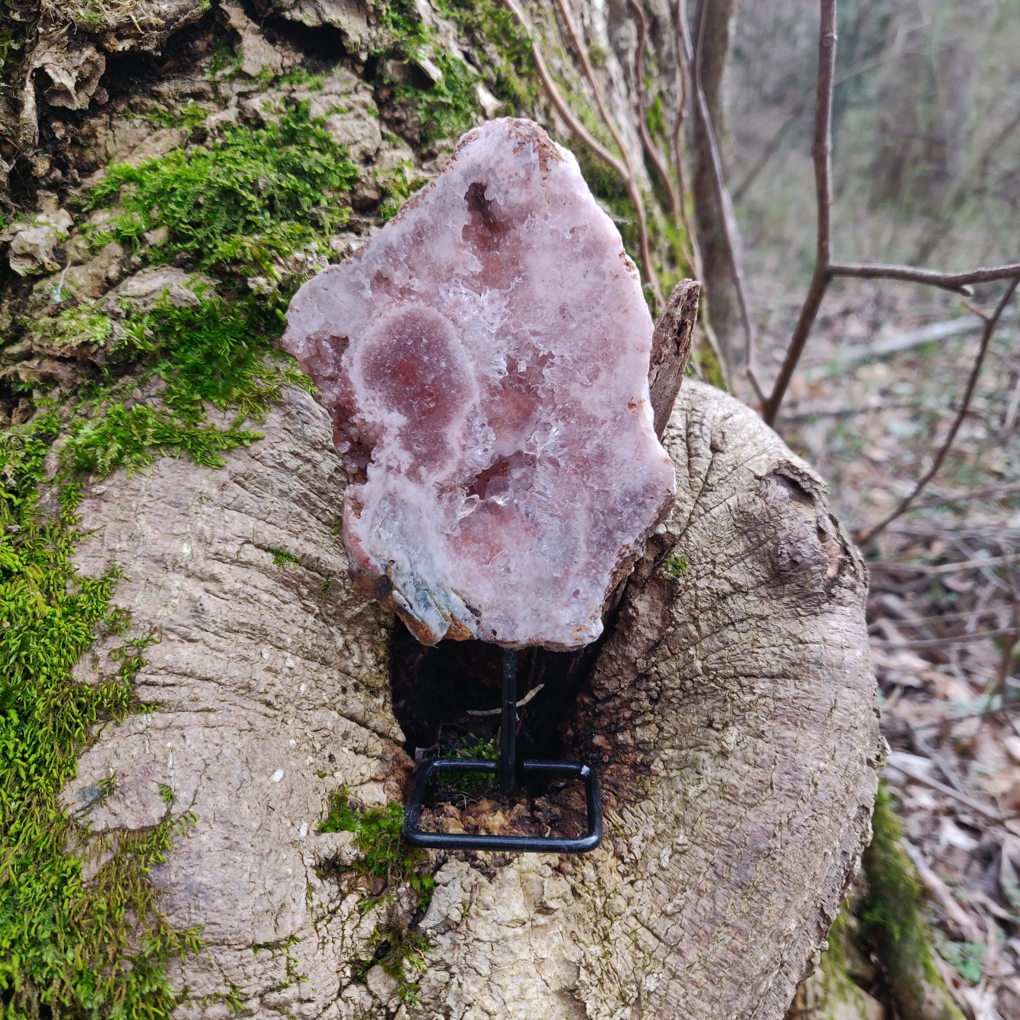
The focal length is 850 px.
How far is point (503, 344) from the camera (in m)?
0.22
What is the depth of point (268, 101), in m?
0.28
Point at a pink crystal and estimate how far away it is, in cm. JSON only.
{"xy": [491, 397], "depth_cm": 22.2}
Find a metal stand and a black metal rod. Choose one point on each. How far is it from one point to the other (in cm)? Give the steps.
Metal stand: pixel (505, 787), depth ~ 24.9 cm
Black metal rod: pixel (509, 722), depth ~ 24.1 cm
Offset in the image plane ~ 2.1 cm
Depth offset = 24.9 - 24.1 = 0.8 cm
Total distance = sqrt(offset in the image plane**2 + depth offset**2) = sqrt(2.1**2 + 0.8**2) = 2.2 cm
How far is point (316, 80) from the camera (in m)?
0.28
